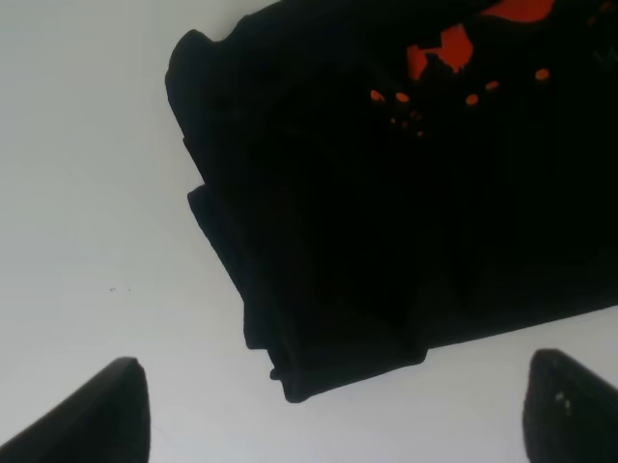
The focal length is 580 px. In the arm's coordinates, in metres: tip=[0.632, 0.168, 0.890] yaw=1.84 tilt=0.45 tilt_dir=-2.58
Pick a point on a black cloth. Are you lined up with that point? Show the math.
Black cloth: at (389, 214)
Where the gripper would land: (367, 305)
Offset right in the image ≈ 0.011 m
Offset up in the image ≈ 0.041 m
Image right, in the arm's axes = (cos(yaw), sin(yaw)) = (cos(1.84), sin(1.84)) = (-0.266, 0.964)
Image up, in the arm's axes = (-sin(yaw), cos(yaw)) = (-0.964, -0.266)
Move = offset right × image right + offset up × image up = 0.011 × (-0.266, 0.964) + 0.041 × (-0.964, -0.266) = (-0.042, 0.000) m
Target = tip + move = (0.632, 0.168) + (-0.042, 0.000) = (0.590, 0.168) m
Distance to move = √((-0.042)² + 0.000²) = 0.042 m
Lined up (within 0.02 m)? 0.042 ≥ 0.02, so no
